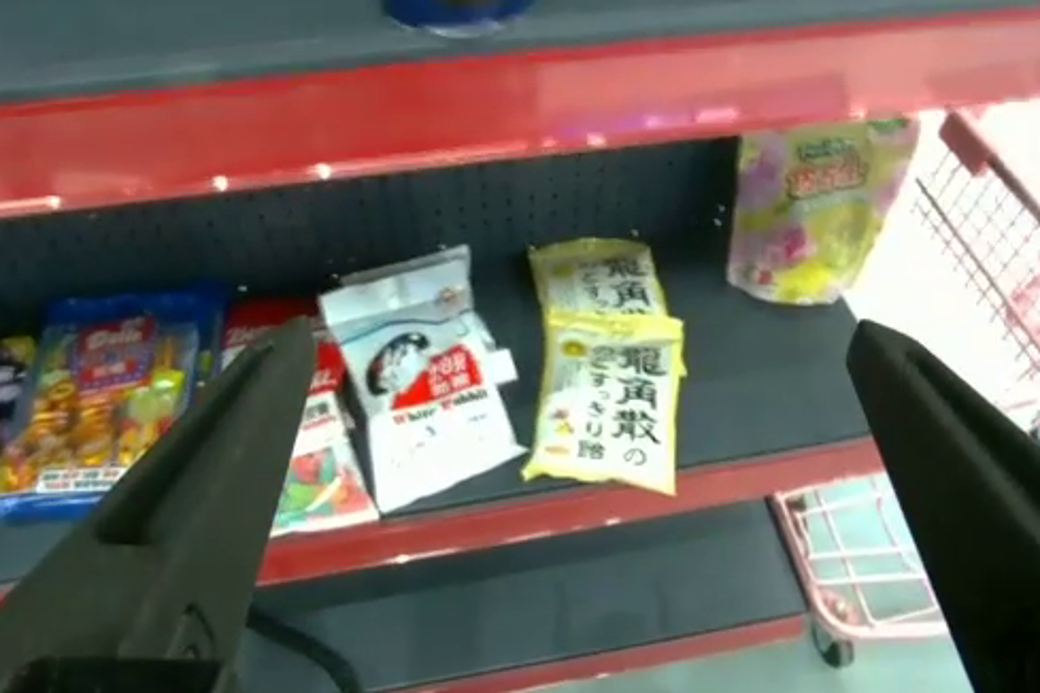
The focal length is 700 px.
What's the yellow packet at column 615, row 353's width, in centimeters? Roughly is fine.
12 cm

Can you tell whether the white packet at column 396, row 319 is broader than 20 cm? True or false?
false

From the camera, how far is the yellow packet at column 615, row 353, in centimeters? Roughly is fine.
Depth: 68 cm.

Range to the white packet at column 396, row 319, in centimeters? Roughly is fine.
I'd estimate 67 cm.

